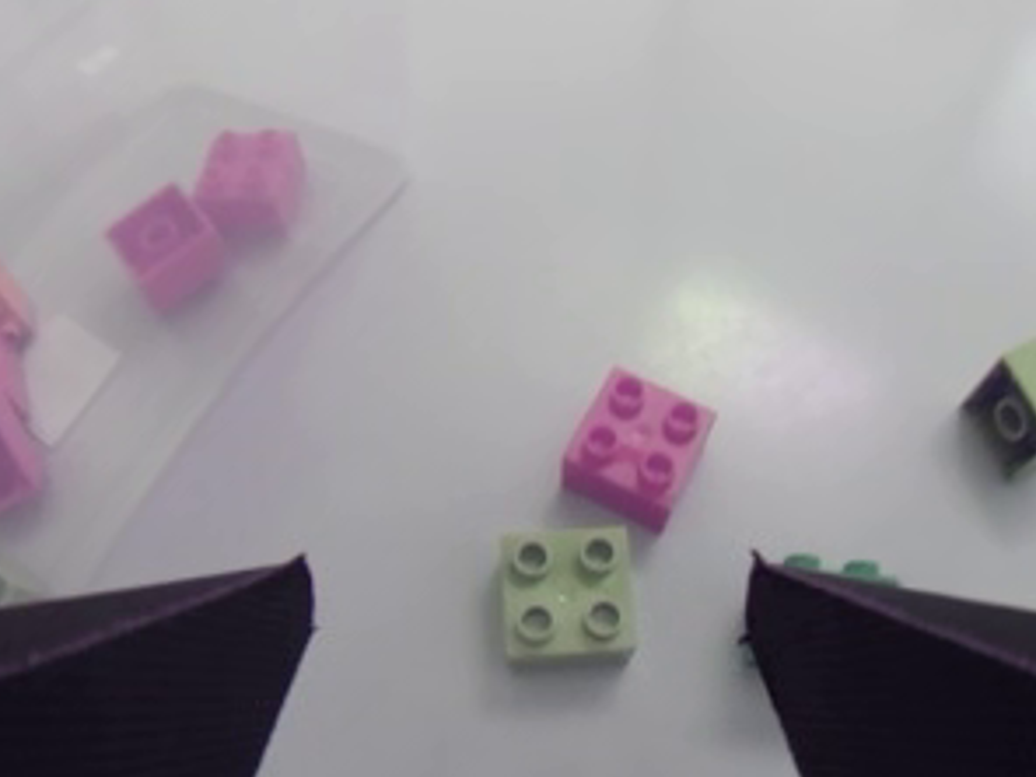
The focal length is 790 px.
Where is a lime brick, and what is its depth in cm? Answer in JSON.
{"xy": [568, 593], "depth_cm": 18.7}
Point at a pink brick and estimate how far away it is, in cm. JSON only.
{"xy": [635, 449], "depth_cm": 20.5}
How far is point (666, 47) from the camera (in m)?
0.317
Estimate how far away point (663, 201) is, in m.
0.272
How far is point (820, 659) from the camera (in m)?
0.085
